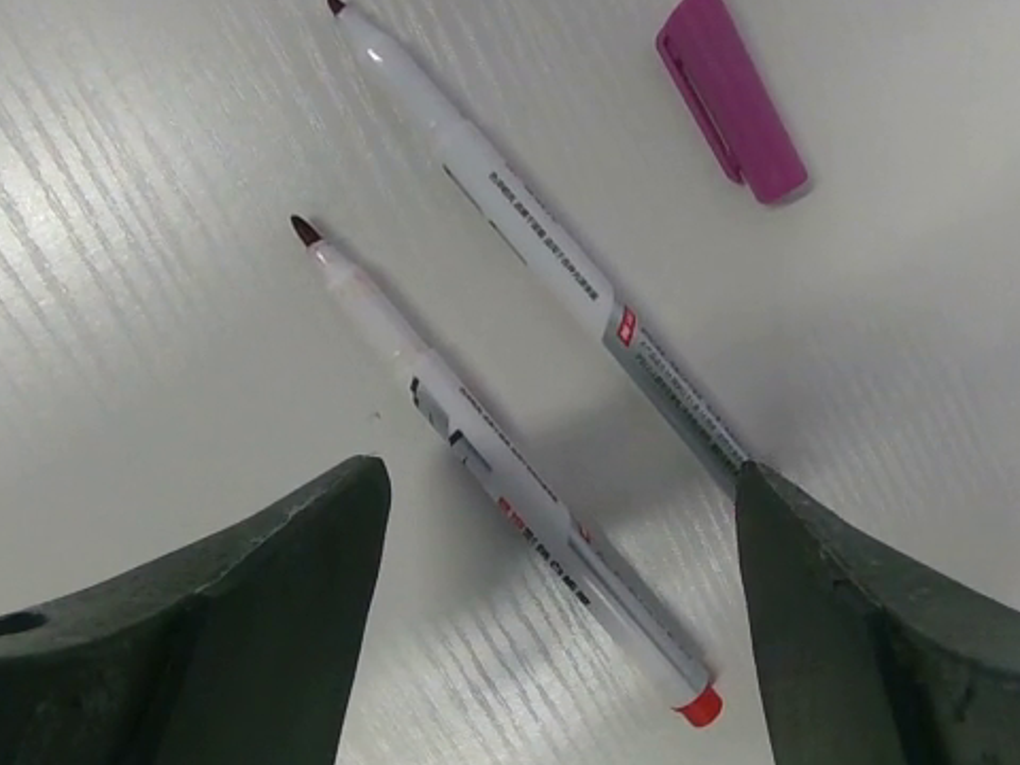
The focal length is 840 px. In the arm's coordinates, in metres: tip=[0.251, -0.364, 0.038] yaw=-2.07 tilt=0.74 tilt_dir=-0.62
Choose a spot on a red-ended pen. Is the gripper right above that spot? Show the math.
Red-ended pen: pixel (500, 481)
Going straight down, the gripper lands at: (586, 453)
Offset right in the image: about -0.018 m
Offset up in the image: about -0.004 m
Image right, in the arm's axes = (cos(yaw), sin(yaw)) = (cos(-2.07), sin(-2.07)) = (-0.479, -0.878)
Image up, in the arm's axes = (-sin(yaw), cos(yaw)) = (0.878, -0.479)
Move = offset right * image right + offset up * image up = -0.018 * (-0.479, -0.878) + (-0.004) * (0.878, -0.479) = (0.005, 0.018) m
New position = tip + move = (0.251, -0.364) + (0.005, 0.018) = (0.256, -0.346) m
Distance to move = sqrt(0.005^2 + 0.018^2) = 0.019 m
Lined up (within 0.02 m)? 0.019 < 0.02, so yes
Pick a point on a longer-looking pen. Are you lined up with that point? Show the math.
Longer-looking pen: pixel (532, 226)
Going straight down, the gripper lands at: (586, 453)
Offset right in the image: about -0.011 m
Offset up in the image: about 0.046 m
Image right, in the arm's axes = (cos(yaw), sin(yaw)) = (cos(-2.07), sin(-2.07)) = (-0.479, -0.878)
Image up, in the arm's axes = (-sin(yaw), cos(yaw)) = (0.878, -0.479)
Move = offset right * image right + offset up * image up = -0.011 * (-0.479, -0.878) + 0.046 * (0.878, -0.479) = (0.046, -0.012) m
New position = tip + move = (0.251, -0.364) + (0.046, -0.012) = (0.297, -0.376) m
Distance to move = sqrt(0.046^2 + (-0.012)^2) = 0.048 m
Lined up (within 0.02 m)? 0.048 >= 0.02, so no
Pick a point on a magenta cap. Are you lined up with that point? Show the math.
Magenta cap: pixel (732, 92)
Going straight down, the gripper lands at: (586, 453)
Offset right in the image: about 0.026 m
Offset up in the image: about 0.071 m
Image right, in the arm's axes = (cos(yaw), sin(yaw)) = (cos(-2.07), sin(-2.07)) = (-0.479, -0.878)
Image up, in the arm's axes = (-sin(yaw), cos(yaw)) = (0.878, -0.479)
Move = offset right * image right + offset up * image up = 0.026 * (-0.479, -0.878) + 0.071 * (0.878, -0.479) = (0.050, -0.057) m
New position = tip + move = (0.251, -0.364) + (0.050, -0.057) = (0.301, -0.421) m
Distance to move = sqrt(0.050^2 + (-0.057)^2) = 0.076 m
Lined up (within 0.02 m)? 0.076 >= 0.02, so no
